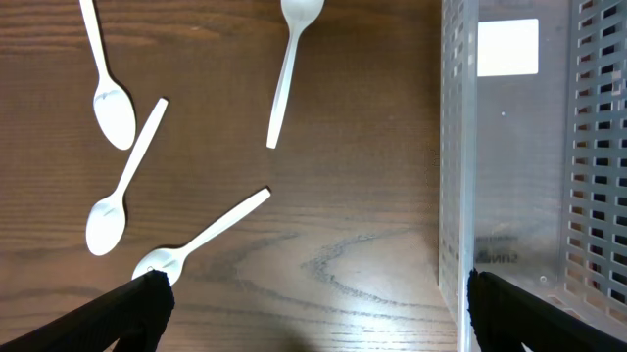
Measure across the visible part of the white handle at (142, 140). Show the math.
True size: about 10.2 cm
Endpoints: (117, 193), (164, 98)
Size in the image = sqrt((164 - 117)^2 + (193 - 98)^2) = 106 px
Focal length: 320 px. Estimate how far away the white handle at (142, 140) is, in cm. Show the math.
Distance = focal length * true size / size in the image = 320 * 10.2 / 106 = 30.8 cm
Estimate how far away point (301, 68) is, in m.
0.283
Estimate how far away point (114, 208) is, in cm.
30.4
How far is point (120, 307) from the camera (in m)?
0.074
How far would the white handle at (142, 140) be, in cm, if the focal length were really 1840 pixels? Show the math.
Distance = focal length * true size / size in the image = 1840 * 10.2 / 106 = 177.1 cm
